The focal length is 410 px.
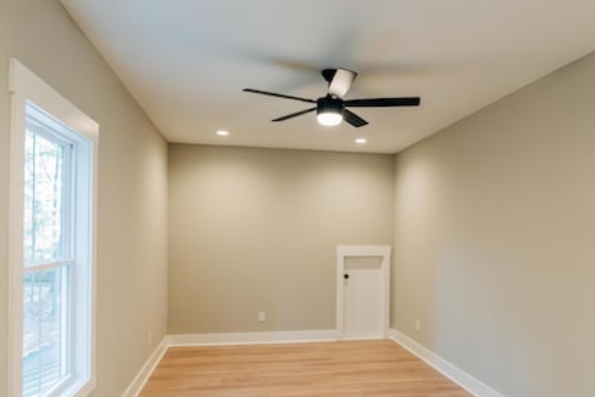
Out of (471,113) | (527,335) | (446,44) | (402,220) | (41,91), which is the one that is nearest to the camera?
(41,91)

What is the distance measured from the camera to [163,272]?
16.6 feet

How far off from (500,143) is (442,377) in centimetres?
239

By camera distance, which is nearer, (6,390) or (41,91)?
(6,390)

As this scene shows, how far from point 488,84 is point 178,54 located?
88.9 inches

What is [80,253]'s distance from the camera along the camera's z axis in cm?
257

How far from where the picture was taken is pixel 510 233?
3.32 m

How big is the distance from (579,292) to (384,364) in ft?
8.03

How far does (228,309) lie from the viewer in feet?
17.5

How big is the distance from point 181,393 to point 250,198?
2.58m

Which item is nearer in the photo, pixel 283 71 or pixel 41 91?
pixel 41 91

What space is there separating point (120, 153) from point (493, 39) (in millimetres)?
2707

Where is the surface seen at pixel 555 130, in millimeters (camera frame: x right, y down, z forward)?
(1825, -472, 2893)

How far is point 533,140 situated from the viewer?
3.11 metres

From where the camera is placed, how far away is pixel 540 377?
2.83 meters

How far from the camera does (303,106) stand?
151 inches

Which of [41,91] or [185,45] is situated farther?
[185,45]

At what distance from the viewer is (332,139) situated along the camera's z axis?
16.5 feet

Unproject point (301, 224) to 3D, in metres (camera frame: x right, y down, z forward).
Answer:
(0.06, 0.37, 5.57)

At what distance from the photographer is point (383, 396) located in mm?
3573

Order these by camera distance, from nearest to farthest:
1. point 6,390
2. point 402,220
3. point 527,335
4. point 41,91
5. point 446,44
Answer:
1. point 6,390
2. point 41,91
3. point 446,44
4. point 527,335
5. point 402,220

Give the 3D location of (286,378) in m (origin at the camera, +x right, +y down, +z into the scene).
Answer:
(-0.11, 1.83, 4.03)

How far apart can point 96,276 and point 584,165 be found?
3.22 meters
